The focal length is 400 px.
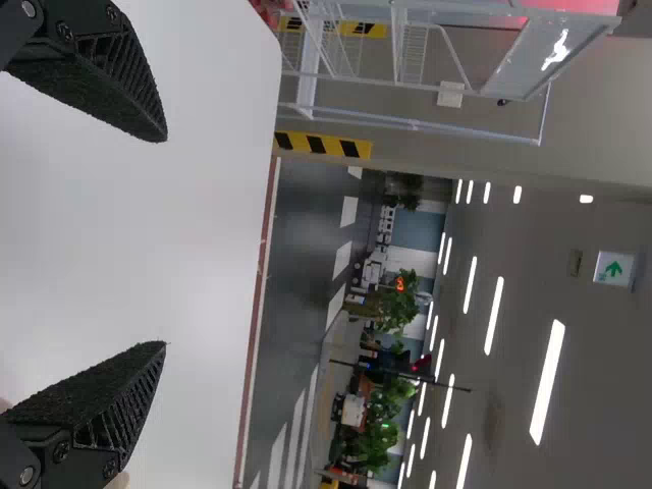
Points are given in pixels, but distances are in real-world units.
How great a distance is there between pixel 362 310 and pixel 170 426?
858.2cm

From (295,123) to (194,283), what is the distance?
1.872 metres

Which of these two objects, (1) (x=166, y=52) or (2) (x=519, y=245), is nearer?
(1) (x=166, y=52)

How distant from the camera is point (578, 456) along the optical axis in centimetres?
317.5

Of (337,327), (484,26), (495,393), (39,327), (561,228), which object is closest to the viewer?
(39,327)

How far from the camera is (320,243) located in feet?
17.502

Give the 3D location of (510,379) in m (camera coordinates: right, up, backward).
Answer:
(2.365, -1.772, -5.064)

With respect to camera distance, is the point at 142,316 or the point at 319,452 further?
the point at 319,452

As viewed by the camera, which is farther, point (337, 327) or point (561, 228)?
point (337, 327)

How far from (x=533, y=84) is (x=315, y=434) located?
7.069 meters

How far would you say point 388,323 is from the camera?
9.104 metres

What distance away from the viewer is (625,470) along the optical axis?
103.11 inches

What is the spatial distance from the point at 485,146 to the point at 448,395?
7236 mm

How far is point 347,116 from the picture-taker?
2097 millimetres

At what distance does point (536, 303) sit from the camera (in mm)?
4632

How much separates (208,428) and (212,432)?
0.063 feet

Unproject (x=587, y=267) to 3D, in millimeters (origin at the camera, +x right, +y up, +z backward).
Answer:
(2339, -240, -3541)

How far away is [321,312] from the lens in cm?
620.2

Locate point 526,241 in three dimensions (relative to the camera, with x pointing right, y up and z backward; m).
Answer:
(2.702, -0.018, -5.358)

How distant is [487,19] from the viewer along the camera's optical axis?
1.918m

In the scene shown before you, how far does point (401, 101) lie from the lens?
208.4cm

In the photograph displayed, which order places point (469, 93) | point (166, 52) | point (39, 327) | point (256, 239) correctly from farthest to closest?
point (469, 93) → point (256, 239) → point (166, 52) → point (39, 327)

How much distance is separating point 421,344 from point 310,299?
6.692 meters
